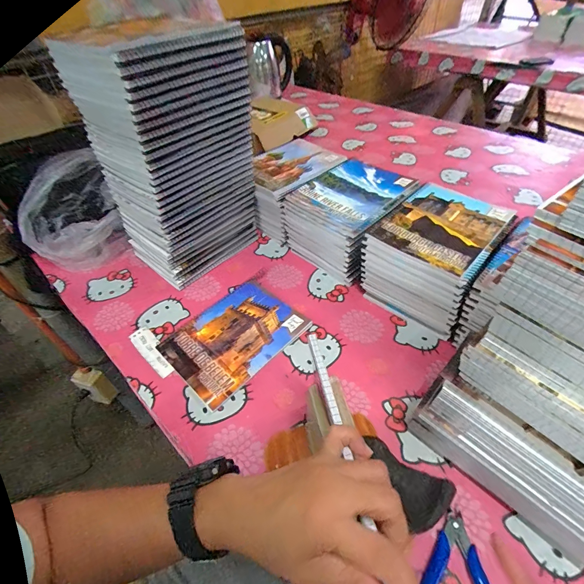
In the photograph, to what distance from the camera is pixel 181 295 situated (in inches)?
22.37

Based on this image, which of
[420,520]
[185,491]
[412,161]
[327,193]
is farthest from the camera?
[412,161]

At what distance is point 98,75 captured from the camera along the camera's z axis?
313mm

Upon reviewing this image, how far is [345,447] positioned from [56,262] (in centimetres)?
62.7

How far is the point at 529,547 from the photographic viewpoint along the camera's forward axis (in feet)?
1.040

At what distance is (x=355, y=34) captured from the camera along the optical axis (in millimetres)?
1712

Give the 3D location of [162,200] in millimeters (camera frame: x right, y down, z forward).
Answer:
(-188, -134, 466)

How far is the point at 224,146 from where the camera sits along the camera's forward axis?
19.88 inches

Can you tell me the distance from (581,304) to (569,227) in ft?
0.150

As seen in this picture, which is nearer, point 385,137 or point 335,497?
point 335,497

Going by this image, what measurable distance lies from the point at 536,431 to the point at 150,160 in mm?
514

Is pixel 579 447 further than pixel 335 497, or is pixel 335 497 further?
pixel 579 447

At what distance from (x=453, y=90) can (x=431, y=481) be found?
246.0cm

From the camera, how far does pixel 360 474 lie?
0.219 metres

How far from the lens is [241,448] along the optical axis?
1.285 ft

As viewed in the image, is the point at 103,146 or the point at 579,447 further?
the point at 103,146

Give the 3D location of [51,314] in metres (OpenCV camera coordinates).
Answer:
(-0.550, 0.051, 0.733)

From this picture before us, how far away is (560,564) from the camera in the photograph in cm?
30.8

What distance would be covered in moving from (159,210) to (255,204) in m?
0.205

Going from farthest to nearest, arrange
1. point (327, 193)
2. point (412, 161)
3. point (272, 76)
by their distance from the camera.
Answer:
point (272, 76), point (412, 161), point (327, 193)

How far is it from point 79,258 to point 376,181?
1.862 feet

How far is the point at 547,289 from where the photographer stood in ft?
0.651

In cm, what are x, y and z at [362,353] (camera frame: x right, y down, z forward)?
(10.5, 9.2, 47.8)
